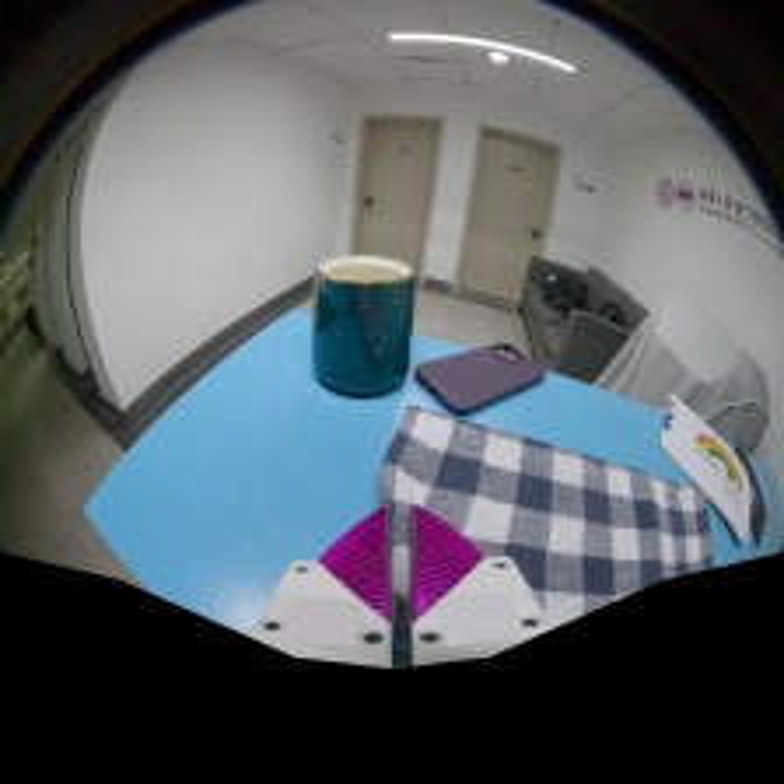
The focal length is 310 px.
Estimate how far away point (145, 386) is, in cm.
136.5
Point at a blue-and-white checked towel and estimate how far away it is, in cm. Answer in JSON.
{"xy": [586, 533], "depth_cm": 17.5}
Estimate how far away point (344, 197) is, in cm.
306.0
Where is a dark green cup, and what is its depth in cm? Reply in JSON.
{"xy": [362, 306], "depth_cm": 25.0}
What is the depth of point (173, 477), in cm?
19.2
